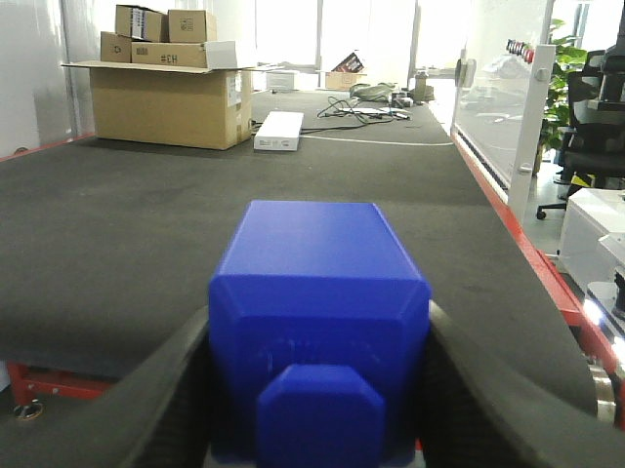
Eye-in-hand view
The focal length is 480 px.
I want to know how far the point at (485, 41) is from the camera. (in m) Answer: That's 1.65 m.
Depth ordering question: the blue block at (312, 264) in front of the point at (173, 390) relative to the camera? Answer: No.
If you stretched a string from the blue block at (312, 264) straight to the cardboard box at (160, 102), how long would it be? (in m) Answer: Around 1.53 m, point to point.
Tell me if the cardboard box at (160, 102) is farther away than the point at (539, 420). Answer: Yes.
Give me the direct distance from the point at (591, 214) to the point at (539, 420). (in m) Answer: I get 2.48 m.
How far does the point at (485, 41) sit from the point at (508, 129)? (in m) Answer: Best guess: 0.57 m.
What distance separates the point at (118, 36) from the camera? (in m) Answer: The depth is 1.53 m.
How far back from the lens is the point at (508, 129)? (in m) Answer: Approximately 1.24 m.
